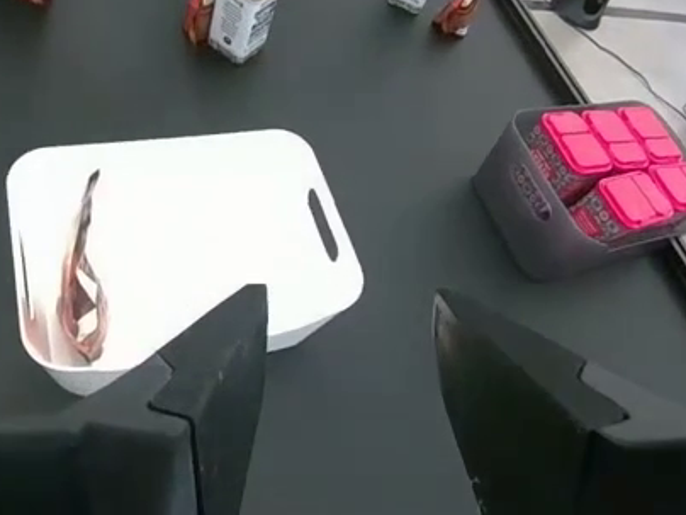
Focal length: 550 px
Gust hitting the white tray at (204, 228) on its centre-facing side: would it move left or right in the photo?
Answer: left
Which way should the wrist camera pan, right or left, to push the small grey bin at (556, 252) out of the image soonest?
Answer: left
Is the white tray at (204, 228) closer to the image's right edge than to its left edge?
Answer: no
